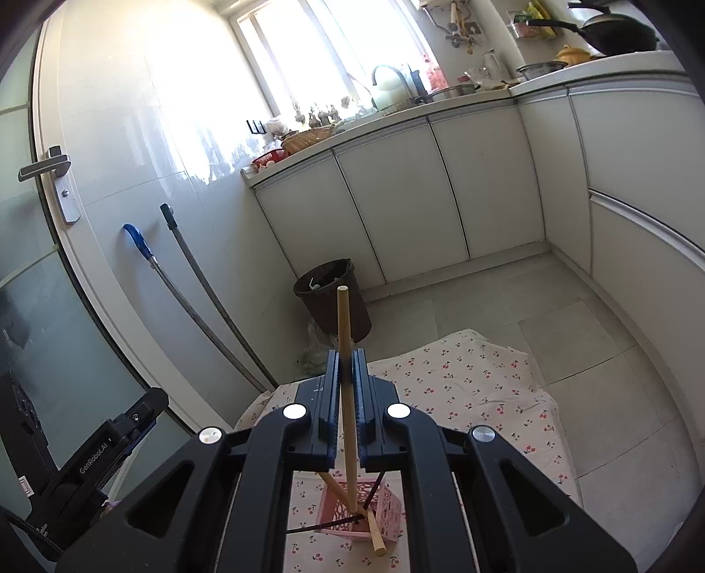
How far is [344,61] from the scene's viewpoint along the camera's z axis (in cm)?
124.2

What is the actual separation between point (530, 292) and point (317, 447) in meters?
1.103

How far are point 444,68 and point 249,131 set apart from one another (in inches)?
45.42

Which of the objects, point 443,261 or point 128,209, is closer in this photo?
point 128,209

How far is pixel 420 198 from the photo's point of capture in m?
1.019

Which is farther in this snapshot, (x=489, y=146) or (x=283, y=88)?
(x=283, y=88)

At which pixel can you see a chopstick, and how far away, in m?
[345,353], 0.115 m

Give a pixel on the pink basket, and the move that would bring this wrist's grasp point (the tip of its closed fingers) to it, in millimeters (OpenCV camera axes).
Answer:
(388, 507), offset (48, 223, 118)

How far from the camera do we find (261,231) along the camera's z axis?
43.78 inches

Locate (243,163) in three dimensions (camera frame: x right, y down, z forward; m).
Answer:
(-0.478, -0.586, 1.083)

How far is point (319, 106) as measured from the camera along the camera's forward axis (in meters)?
1.396

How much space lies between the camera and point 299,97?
55.80 inches

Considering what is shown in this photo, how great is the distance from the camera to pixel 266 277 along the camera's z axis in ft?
3.507

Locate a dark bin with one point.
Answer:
[333, 300]

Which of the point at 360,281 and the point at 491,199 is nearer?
the point at 491,199

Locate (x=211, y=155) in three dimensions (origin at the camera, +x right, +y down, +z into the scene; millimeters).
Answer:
(-535, -534, 871)

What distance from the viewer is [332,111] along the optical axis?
54.41 inches

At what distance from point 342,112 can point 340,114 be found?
0.022m

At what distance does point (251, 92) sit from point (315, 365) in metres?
1.605

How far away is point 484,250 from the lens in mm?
1088
